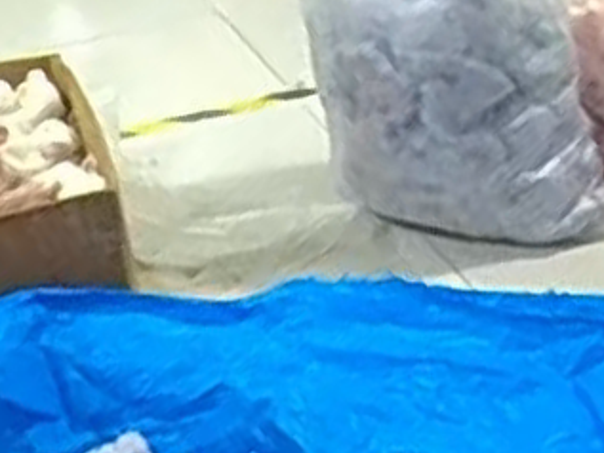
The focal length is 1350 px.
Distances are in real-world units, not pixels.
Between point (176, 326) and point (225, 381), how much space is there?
0.12 meters

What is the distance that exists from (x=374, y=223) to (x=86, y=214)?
52.3 centimetres

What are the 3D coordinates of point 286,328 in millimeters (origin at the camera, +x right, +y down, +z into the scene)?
(-18, 121, 1630)

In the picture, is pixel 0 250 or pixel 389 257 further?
pixel 389 257

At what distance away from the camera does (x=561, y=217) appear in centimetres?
192.7

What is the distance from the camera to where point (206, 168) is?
2.26m

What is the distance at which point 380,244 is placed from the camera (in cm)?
197.0

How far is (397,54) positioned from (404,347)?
41.3cm

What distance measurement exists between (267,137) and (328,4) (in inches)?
18.56

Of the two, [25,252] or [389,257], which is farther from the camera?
[389,257]

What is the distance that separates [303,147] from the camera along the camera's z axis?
2278 millimetres

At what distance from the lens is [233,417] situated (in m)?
1.49

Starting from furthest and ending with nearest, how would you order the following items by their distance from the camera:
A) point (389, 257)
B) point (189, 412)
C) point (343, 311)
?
point (389, 257) → point (343, 311) → point (189, 412)

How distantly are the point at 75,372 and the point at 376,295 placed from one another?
37.9cm

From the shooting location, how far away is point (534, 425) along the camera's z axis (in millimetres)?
1571

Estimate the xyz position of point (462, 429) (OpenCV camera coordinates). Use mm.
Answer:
(185, 234, 1571)

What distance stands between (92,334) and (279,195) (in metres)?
0.51

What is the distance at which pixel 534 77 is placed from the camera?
5.943 ft

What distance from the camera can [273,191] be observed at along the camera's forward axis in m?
2.01

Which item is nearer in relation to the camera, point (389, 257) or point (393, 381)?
point (393, 381)

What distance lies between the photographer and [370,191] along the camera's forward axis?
6.584 feet

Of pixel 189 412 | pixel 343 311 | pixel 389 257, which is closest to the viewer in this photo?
pixel 189 412

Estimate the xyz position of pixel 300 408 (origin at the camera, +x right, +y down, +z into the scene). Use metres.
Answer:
(-0.001, 0.199, 1.502)
